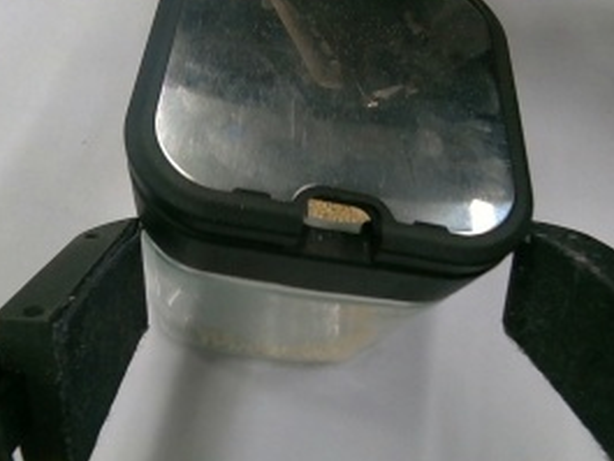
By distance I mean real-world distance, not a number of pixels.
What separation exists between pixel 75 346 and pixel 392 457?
4.58 inches

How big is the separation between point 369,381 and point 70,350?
0.371ft

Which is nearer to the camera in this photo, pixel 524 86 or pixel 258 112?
pixel 258 112

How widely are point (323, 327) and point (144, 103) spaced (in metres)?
0.071

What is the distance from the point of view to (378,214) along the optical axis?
87 mm

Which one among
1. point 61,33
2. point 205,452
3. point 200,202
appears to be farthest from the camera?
point 61,33

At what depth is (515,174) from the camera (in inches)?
3.90

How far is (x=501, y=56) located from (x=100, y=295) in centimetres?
9.5

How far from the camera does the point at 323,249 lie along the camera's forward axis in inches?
3.40

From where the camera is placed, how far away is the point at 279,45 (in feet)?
0.331

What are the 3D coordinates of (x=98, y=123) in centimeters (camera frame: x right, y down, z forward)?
(-7.6, -3.9, 17.9)

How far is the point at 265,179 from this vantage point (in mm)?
86

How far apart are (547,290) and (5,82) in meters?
0.186

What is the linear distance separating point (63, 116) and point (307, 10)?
0.400 ft

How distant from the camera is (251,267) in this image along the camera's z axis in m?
0.093

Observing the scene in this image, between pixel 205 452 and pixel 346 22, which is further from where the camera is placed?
pixel 205 452

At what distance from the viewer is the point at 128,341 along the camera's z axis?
0.087 m

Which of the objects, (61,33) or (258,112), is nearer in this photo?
(258,112)

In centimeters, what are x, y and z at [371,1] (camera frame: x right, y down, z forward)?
(1.2, -4.3, 9.6)

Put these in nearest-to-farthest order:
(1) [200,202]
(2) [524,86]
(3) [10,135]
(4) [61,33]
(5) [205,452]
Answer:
1. (1) [200,202]
2. (5) [205,452]
3. (3) [10,135]
4. (4) [61,33]
5. (2) [524,86]

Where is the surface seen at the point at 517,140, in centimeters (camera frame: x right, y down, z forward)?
(4.2, -1.8, 10.3)

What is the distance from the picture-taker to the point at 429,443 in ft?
0.517

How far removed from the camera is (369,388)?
16.1 centimetres
